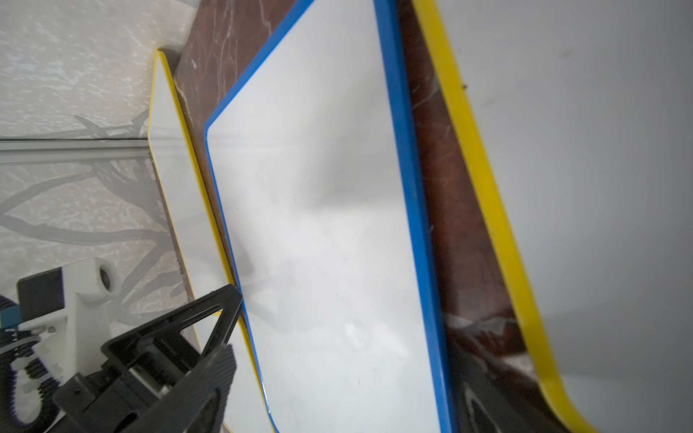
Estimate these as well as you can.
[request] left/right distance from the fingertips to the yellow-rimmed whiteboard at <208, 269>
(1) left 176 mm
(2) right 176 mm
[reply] 1
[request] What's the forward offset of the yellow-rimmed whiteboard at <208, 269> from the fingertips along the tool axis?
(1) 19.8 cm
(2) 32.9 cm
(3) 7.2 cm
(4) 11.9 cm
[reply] 1
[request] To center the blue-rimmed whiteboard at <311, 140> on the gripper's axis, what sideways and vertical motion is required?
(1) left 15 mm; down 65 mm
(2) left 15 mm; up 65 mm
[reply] 2
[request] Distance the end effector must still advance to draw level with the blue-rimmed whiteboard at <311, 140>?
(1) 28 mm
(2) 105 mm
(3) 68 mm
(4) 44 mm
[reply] 3
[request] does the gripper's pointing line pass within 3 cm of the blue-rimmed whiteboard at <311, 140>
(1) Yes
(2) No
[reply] 2
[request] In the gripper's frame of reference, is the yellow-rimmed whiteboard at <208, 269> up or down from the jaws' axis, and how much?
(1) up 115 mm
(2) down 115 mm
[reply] 2
